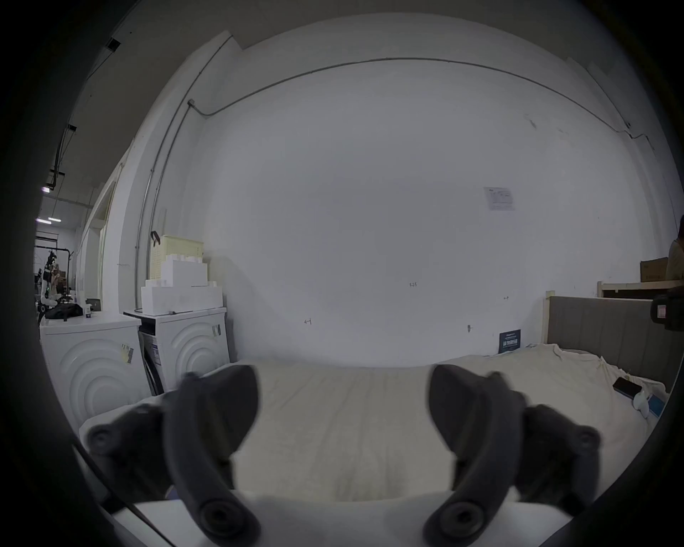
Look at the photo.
quick check: the point at <316, 164> or the point at <386, 383> closer to cam? Use a full sentence.

Of the point at <316, 164> and the point at <386, 383>, the lower depth value goes to the point at <386, 383>.

What is the distance between the camera and the point at <376, 299>? Use a full sentence.

Along the camera's viewing axis, the point at <376, 299> is 115 centimetres out.

Can you tell if the point at <295, 332> is more than 50 centimetres away from the camera? True or false?

True

Depth comparison between the point at <427, 157> and the point at <214, 271>: which is farther? Use a full sentence.

From the camera's viewpoint, the farther of the point at <427, 157> and the point at <214, 271> is the point at <214, 271>.

I'd like the distance from the camera to the point at <276, 317>. Use a full sentence.

The camera is separated from the point at <276, 317> by 128 centimetres.

What is the true 3D distance from the point at <427, 157> to the point at <386, 383>? Use a full sentence.

Measured in 3D, the distance from the point at <427, 157> to the point at <386, 383> is 136 centimetres.

How far does the point at <276, 317> sit from the point at <316, 164>? Use a full sentence.

From the point at <316, 164> to the point at <276, 317> it is 109 centimetres.

